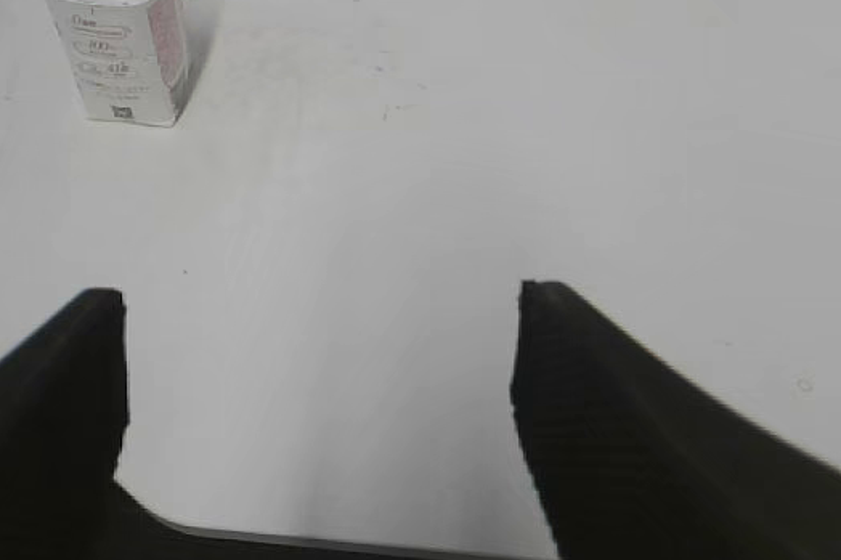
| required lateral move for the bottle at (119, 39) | left |
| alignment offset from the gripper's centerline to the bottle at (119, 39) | 95 millimetres left, then 26 millimetres down |
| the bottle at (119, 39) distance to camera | 391 millimetres |
